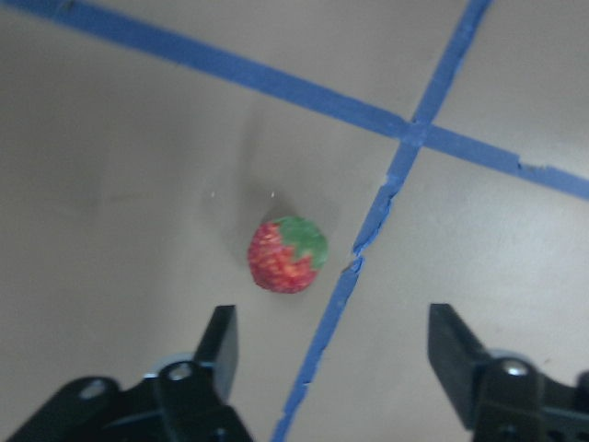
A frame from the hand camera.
[request] Looking at this photo, what's the depth of the small red strawberry?
[reply] 183 millimetres
[request] does the tool need to go right to center on the small red strawberry
(Y/N)
[reply] N
